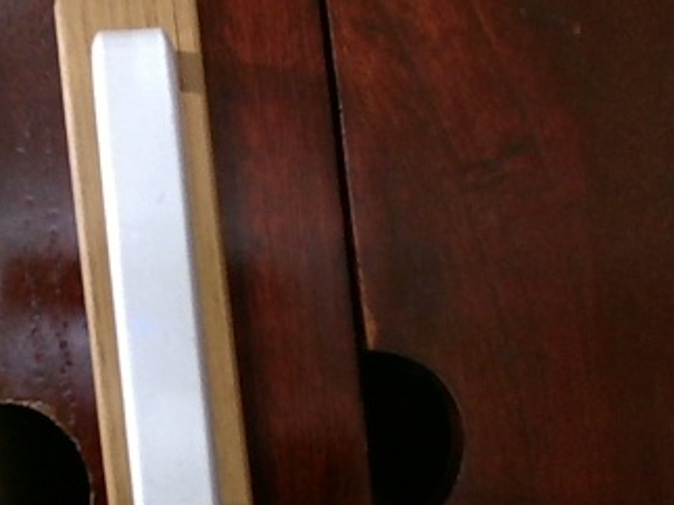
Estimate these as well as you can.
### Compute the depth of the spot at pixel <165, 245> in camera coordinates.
roughly 13.8 cm

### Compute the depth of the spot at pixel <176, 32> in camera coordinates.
roughly 16.7 cm

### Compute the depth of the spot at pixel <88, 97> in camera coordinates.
roughly 16.2 cm

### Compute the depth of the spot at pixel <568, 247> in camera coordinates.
roughly 18.5 cm

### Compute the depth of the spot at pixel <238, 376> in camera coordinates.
roughly 16.9 cm

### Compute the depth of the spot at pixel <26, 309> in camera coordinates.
roughly 16.4 cm

